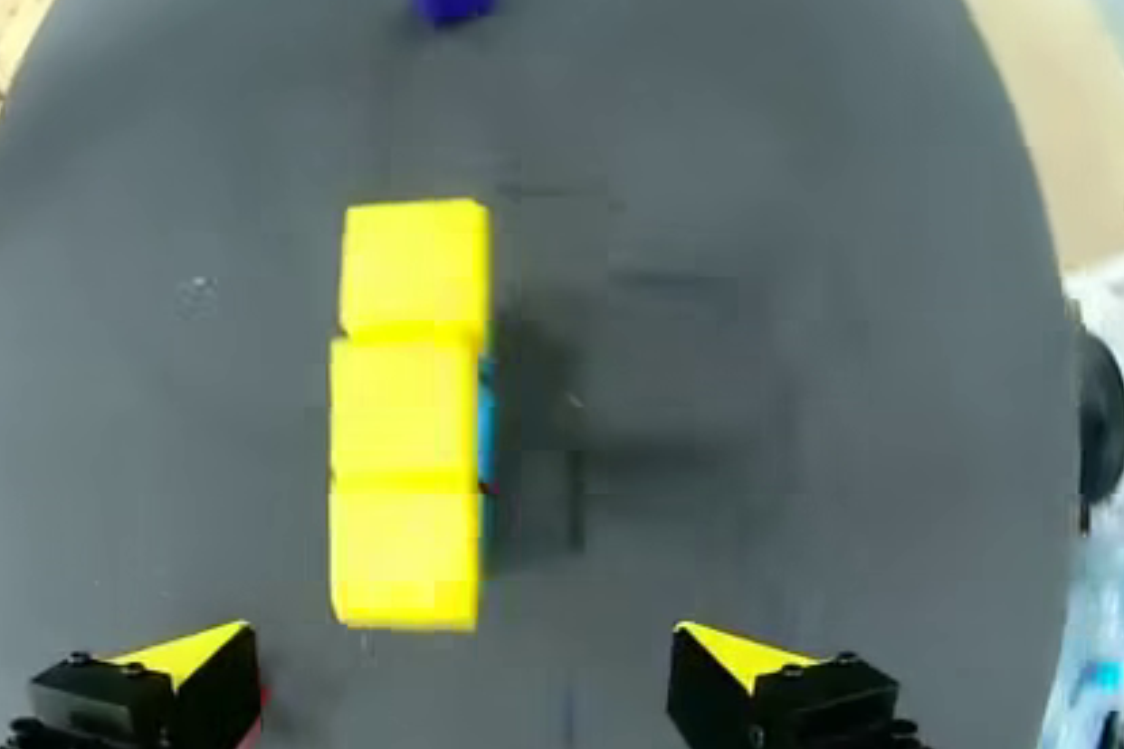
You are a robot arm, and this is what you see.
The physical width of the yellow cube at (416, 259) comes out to 32 millimetres.
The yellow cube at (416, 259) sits 119 millimetres from the camera.
